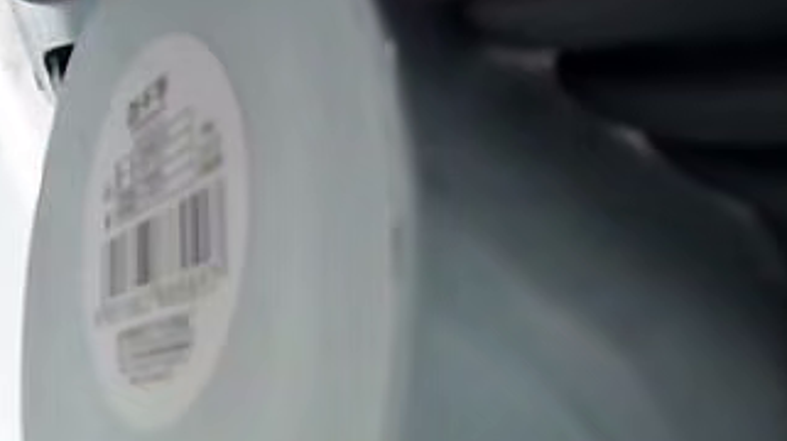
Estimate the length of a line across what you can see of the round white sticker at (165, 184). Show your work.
Physical size ≈ 4.4 cm
Opposite edges: (165, 37), (165, 425)
Apparent size = 425 - 37 = 388 px
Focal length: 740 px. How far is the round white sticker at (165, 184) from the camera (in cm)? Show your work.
Distance = focal length × physical size / apparent size = 740 × 4.4 / 388 = 8.4 cm
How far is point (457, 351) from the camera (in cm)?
6.2
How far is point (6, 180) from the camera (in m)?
0.706
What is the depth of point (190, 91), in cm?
8.2
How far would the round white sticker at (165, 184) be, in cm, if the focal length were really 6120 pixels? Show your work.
Distance = focal length × physical size / apparent size = 6120 × 4.4 / 388 = 69.4 cm
